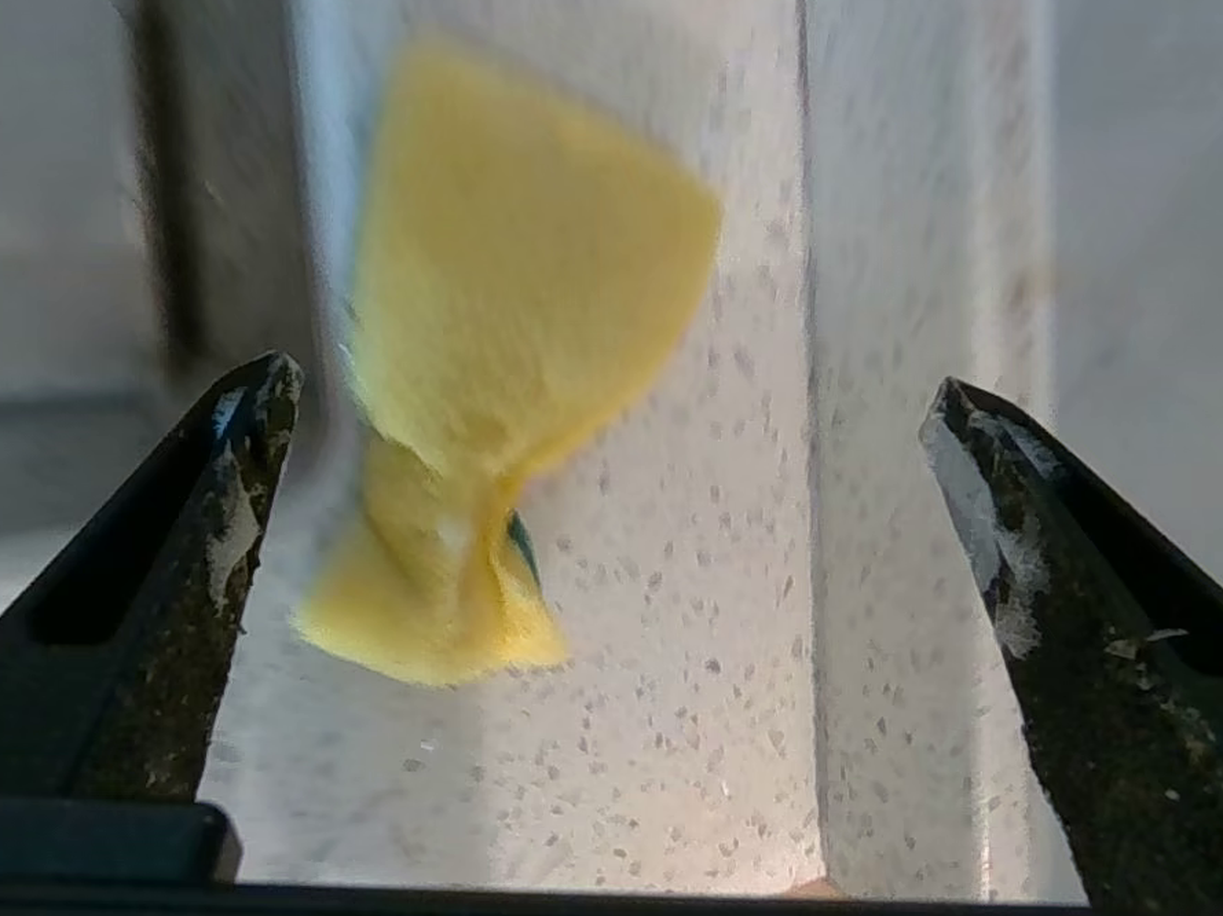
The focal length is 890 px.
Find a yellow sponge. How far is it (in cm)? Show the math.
Location: (539, 229)
Edges: (435, 684), (567, 99)
Apparent size = √((567 - 435)² + (684 - 99)²) = 600 px
Real size ≈ 10.4 cm
Depth = focal length × real size / apparent size = 890 × 10.4 / 600 = 15.4 cm
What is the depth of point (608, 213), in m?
0.158
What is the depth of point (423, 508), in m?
0.145
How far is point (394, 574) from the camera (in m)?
0.148
